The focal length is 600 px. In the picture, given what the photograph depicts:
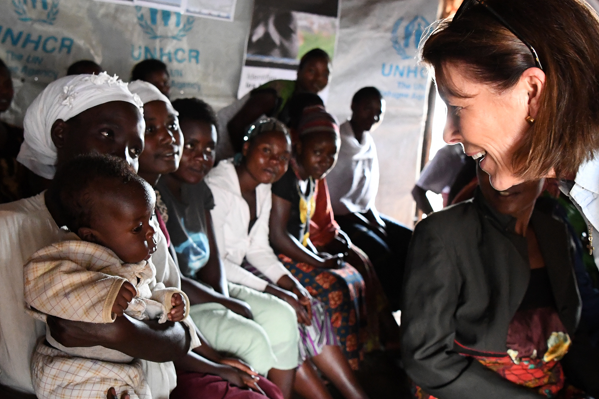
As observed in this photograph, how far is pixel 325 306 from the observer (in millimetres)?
3020

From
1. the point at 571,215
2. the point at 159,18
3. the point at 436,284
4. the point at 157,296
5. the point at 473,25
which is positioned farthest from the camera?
the point at 159,18

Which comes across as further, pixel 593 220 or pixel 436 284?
pixel 436 284

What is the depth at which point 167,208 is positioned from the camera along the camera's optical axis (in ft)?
8.20

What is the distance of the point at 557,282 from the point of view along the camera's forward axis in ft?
7.30

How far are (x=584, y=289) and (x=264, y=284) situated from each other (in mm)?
1547

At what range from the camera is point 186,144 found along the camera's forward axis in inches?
105

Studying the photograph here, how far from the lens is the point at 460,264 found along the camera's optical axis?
2097 mm

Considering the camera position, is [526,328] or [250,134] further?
[250,134]

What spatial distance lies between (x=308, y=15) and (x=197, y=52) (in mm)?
1023

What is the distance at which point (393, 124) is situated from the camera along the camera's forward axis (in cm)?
544

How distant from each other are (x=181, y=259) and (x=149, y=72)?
1.47 meters

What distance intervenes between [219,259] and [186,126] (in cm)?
62

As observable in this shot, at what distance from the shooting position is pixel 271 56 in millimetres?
4461

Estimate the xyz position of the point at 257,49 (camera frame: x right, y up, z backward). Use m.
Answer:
(-0.31, 1.10, -4.38)

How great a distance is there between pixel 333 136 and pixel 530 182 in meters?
1.50

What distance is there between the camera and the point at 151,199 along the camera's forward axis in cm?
158

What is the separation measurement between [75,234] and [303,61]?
3.06 m

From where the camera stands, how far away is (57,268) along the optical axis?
1415mm

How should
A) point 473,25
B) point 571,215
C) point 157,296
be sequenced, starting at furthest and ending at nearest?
point 571,215
point 157,296
point 473,25

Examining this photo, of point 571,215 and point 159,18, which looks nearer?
point 571,215

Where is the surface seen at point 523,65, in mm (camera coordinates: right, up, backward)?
(445, 267, -1191)

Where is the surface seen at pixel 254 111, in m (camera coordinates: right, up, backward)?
(-0.29, 0.57, -3.81)
